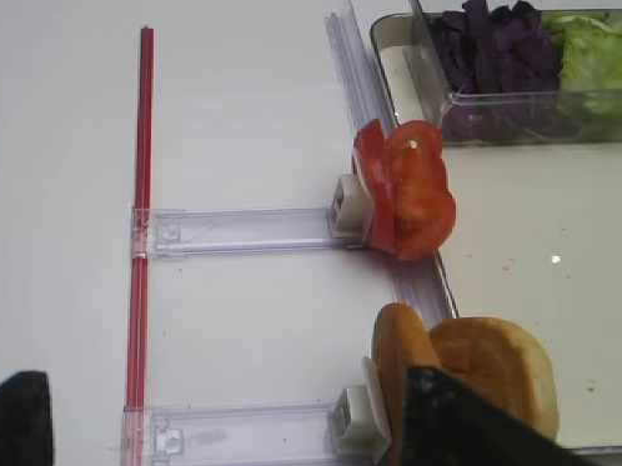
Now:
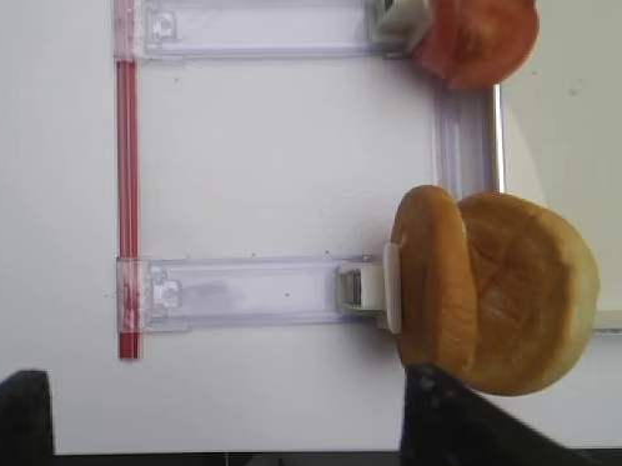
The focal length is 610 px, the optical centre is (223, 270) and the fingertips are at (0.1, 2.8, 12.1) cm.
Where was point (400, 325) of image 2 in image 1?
[389, 431]
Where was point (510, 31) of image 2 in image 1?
[436, 210]
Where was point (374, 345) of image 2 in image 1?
out of view
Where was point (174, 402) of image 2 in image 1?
out of view
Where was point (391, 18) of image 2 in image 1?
[344, 215]
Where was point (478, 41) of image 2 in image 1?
[414, 222]
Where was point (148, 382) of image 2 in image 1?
out of view
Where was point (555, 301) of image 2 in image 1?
[518, 384]
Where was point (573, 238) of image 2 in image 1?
[517, 329]
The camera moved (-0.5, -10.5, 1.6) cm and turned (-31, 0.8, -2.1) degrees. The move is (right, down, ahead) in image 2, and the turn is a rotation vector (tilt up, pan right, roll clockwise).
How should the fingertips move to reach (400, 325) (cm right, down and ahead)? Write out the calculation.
Same point in image 1: (389, 431)
Lens distortion: small
Without the rotation = (389, 431) rotated by (31, -0.8, 2.1) degrees = (381, 99)
Shift in y = 99 − 325 = -226 px
Pixels from centre = 99 − 270 = -171 px
Depth = (focal length × move down − pixels from centre × move ahead) ÷ shift = (610 × (-10.5) − (-171) × 1.6) ÷ (-226) = (-6405 − (-273.6)) ÷ (-226) = -6131.4 ÷ (-226) = 27.1 cm
Right of the camera = (x − centre x) × depth ÷ focal length = (400 − 223) × 27.1 ÷ 610 = 7.9 cm
Down from the camera = (y − centre y) × depth ÷ focal length = (325 − 270) × 27.1 ÷ 610 = 2.4 cm
Offset = (right, down, depth) − fingertips = (7.9, 2.4, 27.1) − (0.1, 2.8, 12.1) = (7.8, -0.4, 15.0) cm
Is that point where the fingertips would close? no
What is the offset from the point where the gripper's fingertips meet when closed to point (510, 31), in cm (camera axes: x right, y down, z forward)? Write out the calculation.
Same point in image 1: (436, 210)
Lens distortion: small
Without the rotation = (436, 210) rotated by (31, -0.8, 2.1) degrees = (484, -171)
Shift in y = -171 − 31 = -202 px
Pixels from centre = -171 − 270 = -441 px
Depth = (focal length × move down − pixels from centre × move ahead) ÷ shift = (610 × (-10.5) − (-441) × 1.6) ÷ (-202) = (-6405 − (-705.6)) ÷ (-202) = -5699.4 ÷ (-202) = 28.2 cm
Right of the camera ≈ 13.1 cm
Down from the camera ≈ -10.9 cm
Offset = (right, down, depth) − fingertips = (13.1, -10.9, 28.2) − (0.1, 2.8, 12.1) = (13.0, -13.7, 16.1) cm
Is that point where the fingertips would close? no
